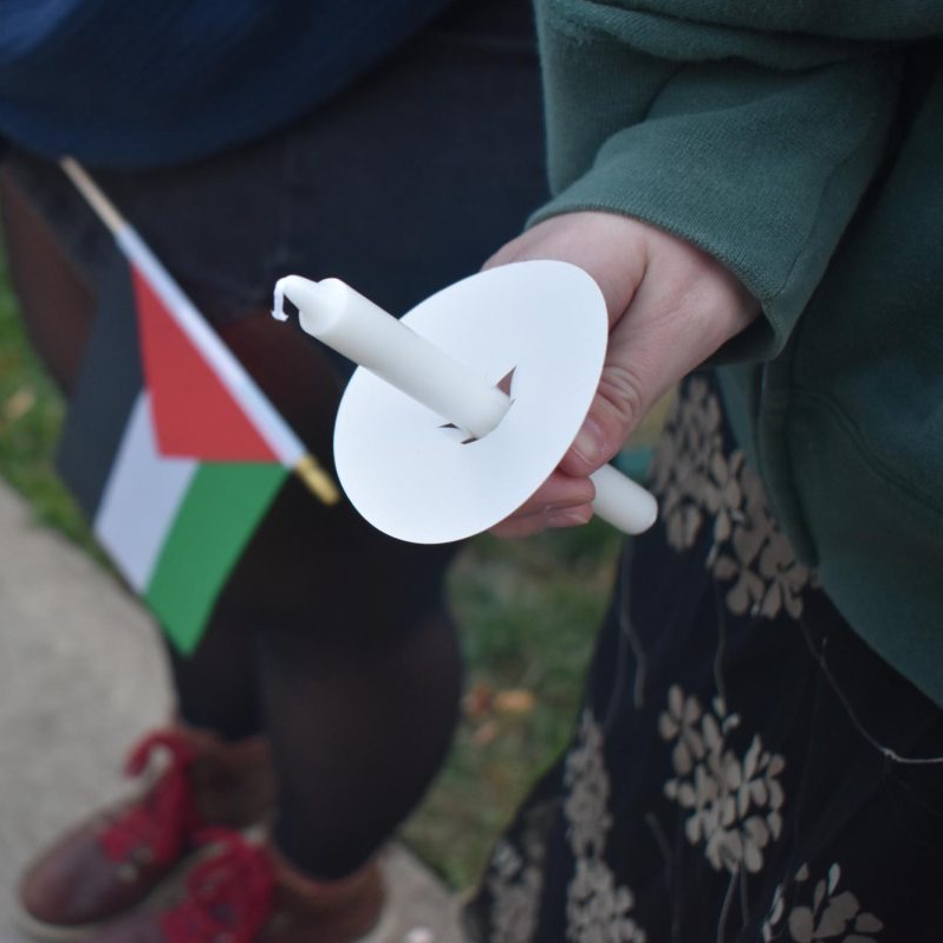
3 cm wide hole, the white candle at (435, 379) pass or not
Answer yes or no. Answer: Yes.
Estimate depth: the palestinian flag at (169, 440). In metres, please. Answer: 0.944 m.
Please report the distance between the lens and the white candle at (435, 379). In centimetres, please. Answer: 61.3 cm.
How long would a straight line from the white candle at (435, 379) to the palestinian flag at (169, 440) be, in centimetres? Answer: 34.3 cm.
